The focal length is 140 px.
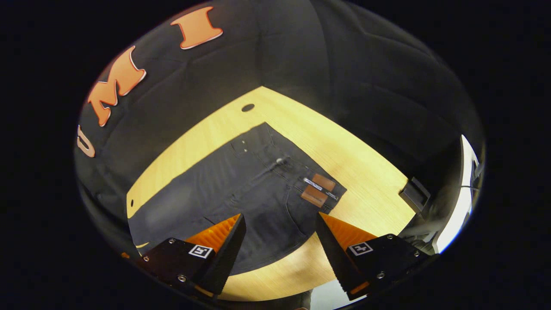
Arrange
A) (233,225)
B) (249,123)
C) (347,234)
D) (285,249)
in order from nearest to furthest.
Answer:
(347,234) < (233,225) < (285,249) < (249,123)

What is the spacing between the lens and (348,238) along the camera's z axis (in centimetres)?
8.1

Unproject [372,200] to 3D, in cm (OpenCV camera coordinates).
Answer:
(19.9, 9.8, 22.3)

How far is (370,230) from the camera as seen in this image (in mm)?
189

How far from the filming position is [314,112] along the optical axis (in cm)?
40.4

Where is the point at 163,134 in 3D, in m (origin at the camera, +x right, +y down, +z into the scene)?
(-0.512, -0.126, 0.462)

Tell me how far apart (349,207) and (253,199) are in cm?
19.7

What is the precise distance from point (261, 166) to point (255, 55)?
54.8 cm

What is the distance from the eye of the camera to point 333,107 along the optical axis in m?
0.736

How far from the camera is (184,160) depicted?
424 millimetres

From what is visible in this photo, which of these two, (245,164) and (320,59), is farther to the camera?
(320,59)

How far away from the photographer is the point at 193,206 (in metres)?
0.291

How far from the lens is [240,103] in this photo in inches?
21.80

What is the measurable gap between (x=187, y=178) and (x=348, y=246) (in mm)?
422

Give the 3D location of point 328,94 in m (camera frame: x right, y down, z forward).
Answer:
(0.295, -0.410, 0.668)

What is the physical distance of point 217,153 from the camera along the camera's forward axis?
0.385 metres

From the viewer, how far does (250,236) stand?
224 mm

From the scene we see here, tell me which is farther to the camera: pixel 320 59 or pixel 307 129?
pixel 320 59

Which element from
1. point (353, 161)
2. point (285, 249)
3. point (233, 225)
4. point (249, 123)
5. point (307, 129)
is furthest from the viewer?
point (249, 123)

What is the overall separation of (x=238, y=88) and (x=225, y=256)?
668mm

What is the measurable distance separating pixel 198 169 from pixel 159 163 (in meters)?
0.339

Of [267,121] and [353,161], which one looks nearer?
[353,161]

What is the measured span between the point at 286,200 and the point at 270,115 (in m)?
0.320
